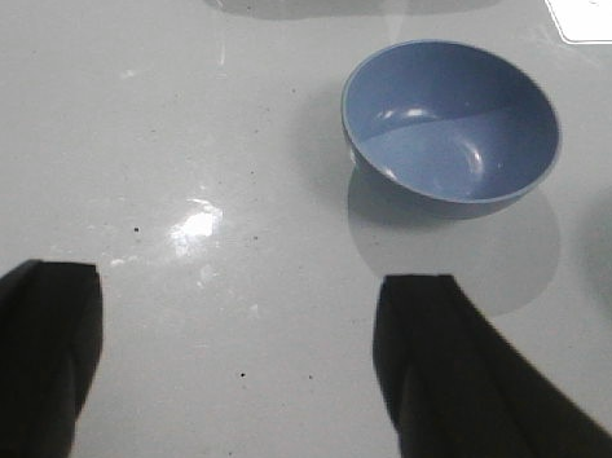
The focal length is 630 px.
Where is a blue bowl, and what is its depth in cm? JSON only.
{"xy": [452, 130], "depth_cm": 45.7}
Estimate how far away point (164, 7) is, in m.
0.546
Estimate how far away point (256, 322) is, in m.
0.377
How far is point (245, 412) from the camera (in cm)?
34.8
